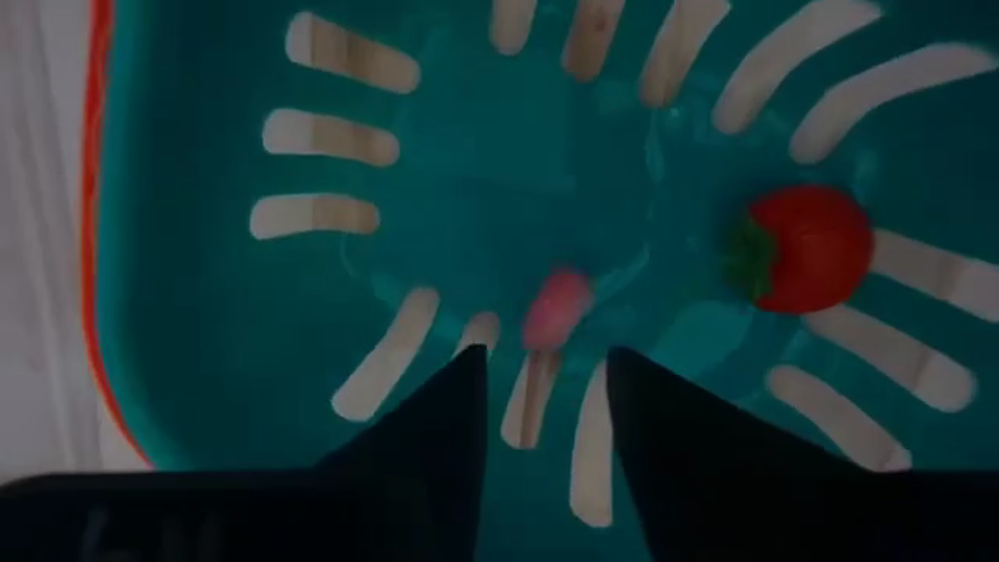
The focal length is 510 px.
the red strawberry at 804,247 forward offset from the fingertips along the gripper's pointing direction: 5.8 cm
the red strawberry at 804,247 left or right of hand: Right
